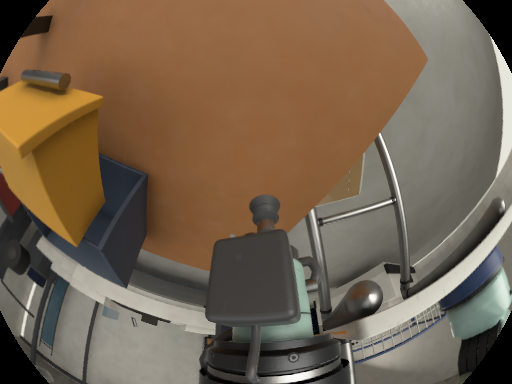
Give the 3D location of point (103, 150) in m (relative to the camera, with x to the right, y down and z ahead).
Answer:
(-0.265, -0.072, 0.205)

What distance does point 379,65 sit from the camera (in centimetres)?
13.5

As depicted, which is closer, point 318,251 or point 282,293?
point 282,293

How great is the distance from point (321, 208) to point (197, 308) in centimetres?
236.3

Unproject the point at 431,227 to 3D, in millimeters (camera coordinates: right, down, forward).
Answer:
(3193, 646, 1853)

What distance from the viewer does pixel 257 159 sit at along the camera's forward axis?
0.23 m

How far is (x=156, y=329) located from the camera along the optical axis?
3.36 meters

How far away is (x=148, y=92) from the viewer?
161 millimetres

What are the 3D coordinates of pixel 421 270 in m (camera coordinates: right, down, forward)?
(4.979, 2.361, 2.960)

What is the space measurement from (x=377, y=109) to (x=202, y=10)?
25.5 centimetres

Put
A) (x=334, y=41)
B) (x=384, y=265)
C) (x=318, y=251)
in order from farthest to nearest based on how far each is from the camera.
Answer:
1. (x=384, y=265)
2. (x=318, y=251)
3. (x=334, y=41)

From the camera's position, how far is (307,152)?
0.23m

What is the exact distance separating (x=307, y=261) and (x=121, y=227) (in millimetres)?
236

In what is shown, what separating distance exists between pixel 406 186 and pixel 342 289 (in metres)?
2.02

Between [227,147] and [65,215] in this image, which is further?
[227,147]

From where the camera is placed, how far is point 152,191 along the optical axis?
0.27 metres

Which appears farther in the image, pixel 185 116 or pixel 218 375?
pixel 185 116

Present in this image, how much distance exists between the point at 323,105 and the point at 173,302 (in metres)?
2.89

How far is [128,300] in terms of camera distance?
1.60 meters

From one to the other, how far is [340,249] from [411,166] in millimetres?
1297

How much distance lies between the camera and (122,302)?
4.999 feet

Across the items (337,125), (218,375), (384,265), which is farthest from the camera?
(384,265)

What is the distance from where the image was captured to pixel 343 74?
0.15 meters
